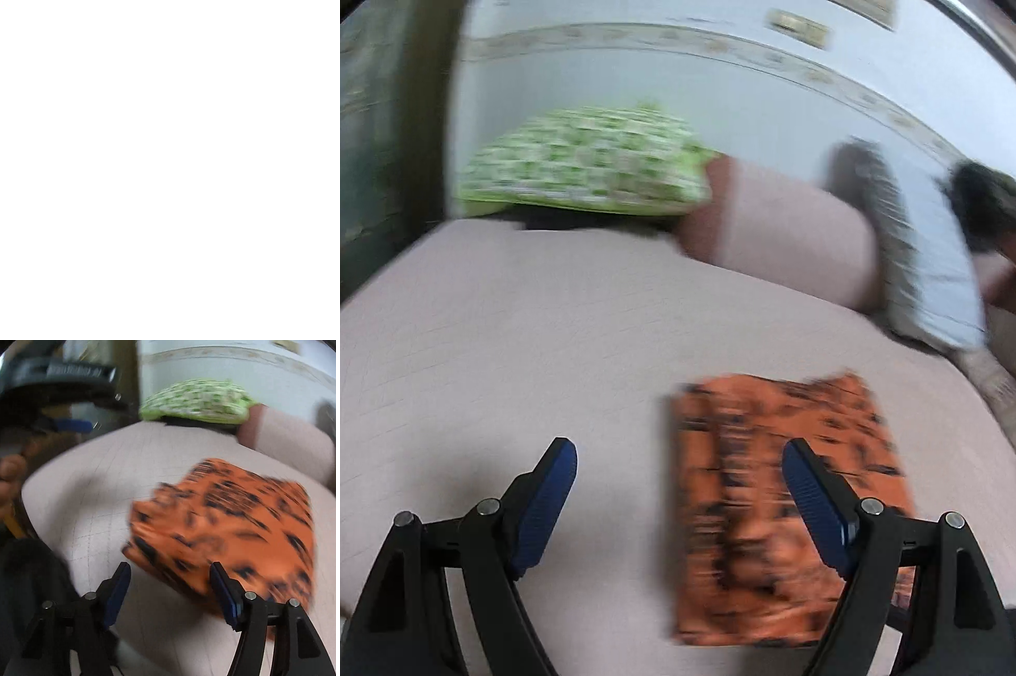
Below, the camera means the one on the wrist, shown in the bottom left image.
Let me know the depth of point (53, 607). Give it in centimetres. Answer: Estimated at 5.7 centimetres.
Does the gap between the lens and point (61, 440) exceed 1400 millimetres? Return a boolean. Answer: False
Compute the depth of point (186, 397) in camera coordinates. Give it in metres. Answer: Maybe 0.562 metres.
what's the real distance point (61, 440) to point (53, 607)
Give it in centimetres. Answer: Looks like 98.1 centimetres.
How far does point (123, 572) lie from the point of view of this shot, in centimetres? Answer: Depth: 9.8 centimetres.
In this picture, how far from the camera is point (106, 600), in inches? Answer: Looks like 2.7 inches.
